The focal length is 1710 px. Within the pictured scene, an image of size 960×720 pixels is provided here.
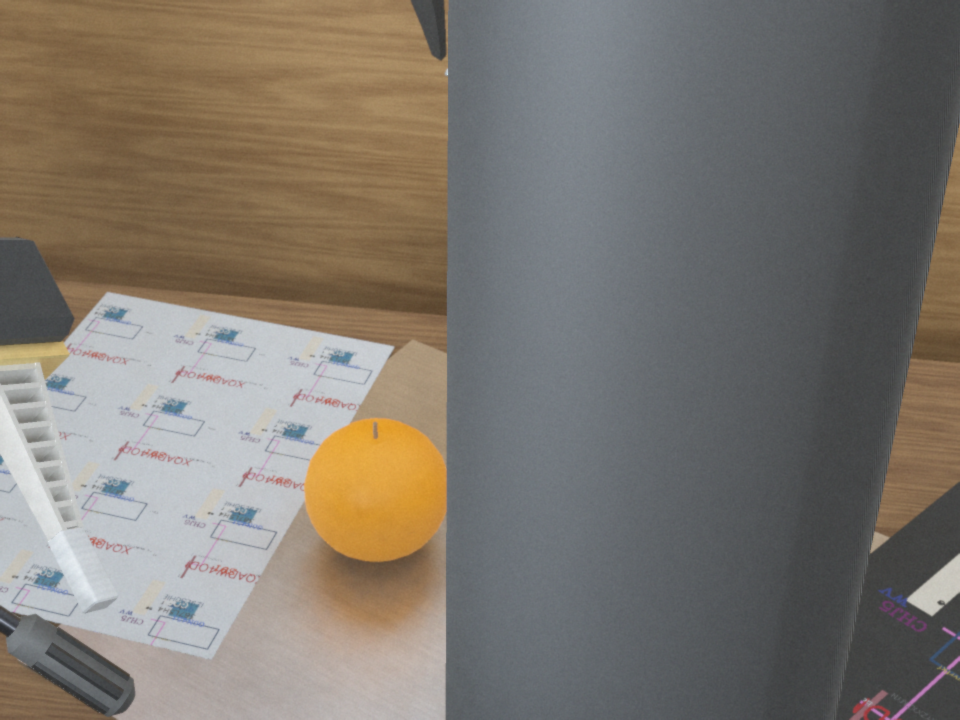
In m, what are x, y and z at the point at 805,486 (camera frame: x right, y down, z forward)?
(0.053, 0.020, 0.276)

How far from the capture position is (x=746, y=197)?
0.781 ft

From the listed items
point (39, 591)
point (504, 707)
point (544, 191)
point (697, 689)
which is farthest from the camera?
point (39, 591)

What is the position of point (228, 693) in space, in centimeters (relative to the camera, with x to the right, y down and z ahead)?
(-13.1, 17.3, 88.5)

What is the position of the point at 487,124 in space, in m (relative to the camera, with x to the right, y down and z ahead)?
(0.001, -0.035, 0.252)

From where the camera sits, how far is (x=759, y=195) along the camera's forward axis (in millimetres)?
238

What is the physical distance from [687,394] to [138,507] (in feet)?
2.562

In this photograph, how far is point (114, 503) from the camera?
1.003m

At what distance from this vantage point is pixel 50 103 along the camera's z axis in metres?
1.303

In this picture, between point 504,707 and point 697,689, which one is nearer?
point 697,689

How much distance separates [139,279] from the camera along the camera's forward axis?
1.390 meters

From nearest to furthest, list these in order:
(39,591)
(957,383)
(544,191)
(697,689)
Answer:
1. (544,191)
2. (697,689)
3. (39,591)
4. (957,383)

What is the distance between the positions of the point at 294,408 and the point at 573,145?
0.850 metres

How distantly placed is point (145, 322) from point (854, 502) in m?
0.911

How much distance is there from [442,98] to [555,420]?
1004mm

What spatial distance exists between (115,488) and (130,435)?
50mm

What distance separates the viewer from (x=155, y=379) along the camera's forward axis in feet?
3.611

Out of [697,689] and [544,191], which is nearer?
[544,191]

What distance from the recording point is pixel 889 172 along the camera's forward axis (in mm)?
245

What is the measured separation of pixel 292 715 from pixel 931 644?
33.8 centimetres

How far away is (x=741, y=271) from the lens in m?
0.246

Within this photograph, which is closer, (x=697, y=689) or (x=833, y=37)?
(x=833, y=37)

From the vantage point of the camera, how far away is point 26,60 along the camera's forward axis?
1.284 meters
